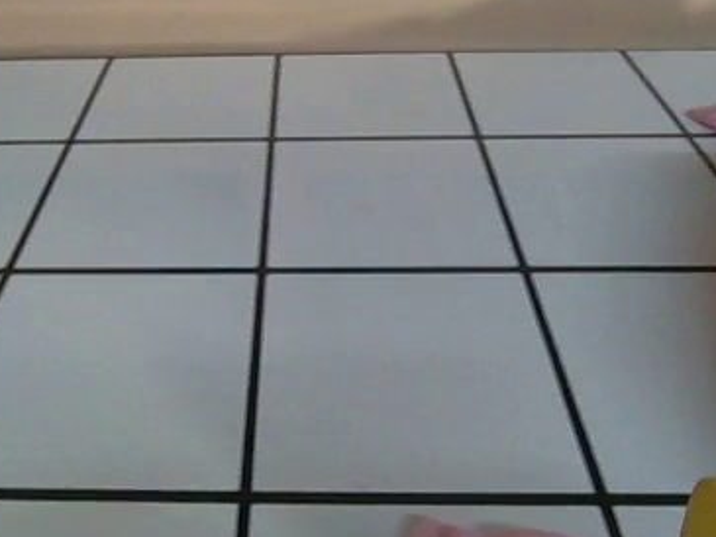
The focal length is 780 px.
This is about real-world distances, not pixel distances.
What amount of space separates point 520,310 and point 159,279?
0.134m

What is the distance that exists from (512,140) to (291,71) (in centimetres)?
13.4

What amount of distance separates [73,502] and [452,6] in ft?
1.198

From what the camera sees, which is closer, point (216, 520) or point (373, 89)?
point (216, 520)

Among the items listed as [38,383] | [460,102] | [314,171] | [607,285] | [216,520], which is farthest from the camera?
[460,102]

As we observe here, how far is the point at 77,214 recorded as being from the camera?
322 mm

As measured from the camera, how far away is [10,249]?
0.989 ft

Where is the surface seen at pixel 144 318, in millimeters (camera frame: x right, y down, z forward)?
(-77, 18, 274)

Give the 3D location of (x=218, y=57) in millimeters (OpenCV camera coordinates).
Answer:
(-82, -124, 448)

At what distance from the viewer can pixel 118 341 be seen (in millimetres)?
265

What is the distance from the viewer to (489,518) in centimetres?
21.8

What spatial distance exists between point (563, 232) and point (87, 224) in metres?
0.196

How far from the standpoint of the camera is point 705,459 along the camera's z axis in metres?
0.237

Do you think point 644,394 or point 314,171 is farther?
point 314,171

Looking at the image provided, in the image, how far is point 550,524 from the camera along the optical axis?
218 mm

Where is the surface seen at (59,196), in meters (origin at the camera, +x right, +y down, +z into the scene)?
(-0.132, -0.032, 0.332)

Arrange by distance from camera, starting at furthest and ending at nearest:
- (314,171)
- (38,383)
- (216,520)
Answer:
(314,171) > (38,383) > (216,520)

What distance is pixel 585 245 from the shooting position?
0.315 metres

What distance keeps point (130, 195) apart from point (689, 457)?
235mm

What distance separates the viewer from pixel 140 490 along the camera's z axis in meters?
0.219

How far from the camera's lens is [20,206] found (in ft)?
1.066

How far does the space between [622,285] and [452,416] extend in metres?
0.095
